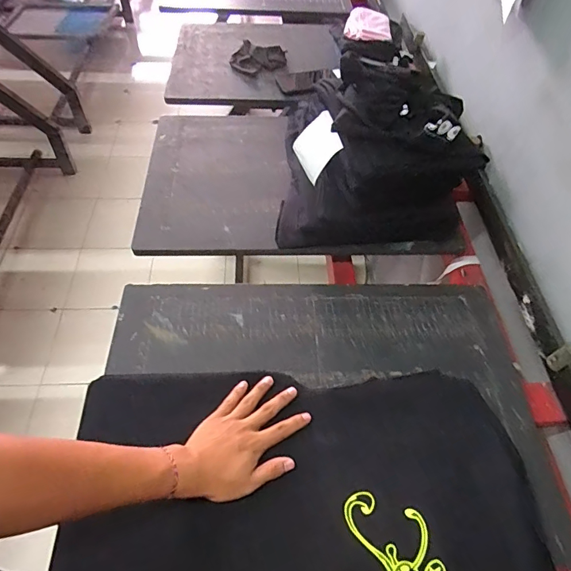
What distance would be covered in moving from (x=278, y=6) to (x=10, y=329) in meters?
1.593

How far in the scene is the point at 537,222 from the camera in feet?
2.638

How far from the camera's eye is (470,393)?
0.615 meters

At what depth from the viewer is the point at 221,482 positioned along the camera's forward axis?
1.583 ft

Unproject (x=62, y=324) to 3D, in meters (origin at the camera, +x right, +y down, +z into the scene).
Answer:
(-0.917, 0.162, 1.764)

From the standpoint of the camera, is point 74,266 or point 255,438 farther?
point 74,266

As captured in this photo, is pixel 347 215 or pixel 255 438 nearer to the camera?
pixel 255 438

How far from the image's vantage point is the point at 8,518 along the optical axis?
350 mm

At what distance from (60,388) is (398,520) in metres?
1.424

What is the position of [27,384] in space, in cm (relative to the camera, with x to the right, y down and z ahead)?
(-93.6, 35.7, 155.3)

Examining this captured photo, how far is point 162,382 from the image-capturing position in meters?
0.604

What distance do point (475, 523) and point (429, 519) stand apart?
5.3cm

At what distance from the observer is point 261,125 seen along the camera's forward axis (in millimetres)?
991

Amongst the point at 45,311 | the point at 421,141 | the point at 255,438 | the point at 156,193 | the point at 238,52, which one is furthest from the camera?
the point at 45,311

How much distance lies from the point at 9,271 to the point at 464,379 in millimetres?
1950

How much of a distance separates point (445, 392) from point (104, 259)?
1668 mm

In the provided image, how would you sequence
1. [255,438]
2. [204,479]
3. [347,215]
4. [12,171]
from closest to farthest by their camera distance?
[204,479], [255,438], [347,215], [12,171]

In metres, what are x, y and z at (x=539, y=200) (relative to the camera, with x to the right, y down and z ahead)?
(0.470, -0.157, 0.792)

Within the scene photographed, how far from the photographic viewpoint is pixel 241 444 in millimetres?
512

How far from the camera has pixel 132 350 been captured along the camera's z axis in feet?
2.083

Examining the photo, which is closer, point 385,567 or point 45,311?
point 385,567

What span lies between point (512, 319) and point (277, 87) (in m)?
0.774

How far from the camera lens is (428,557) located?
1.582ft
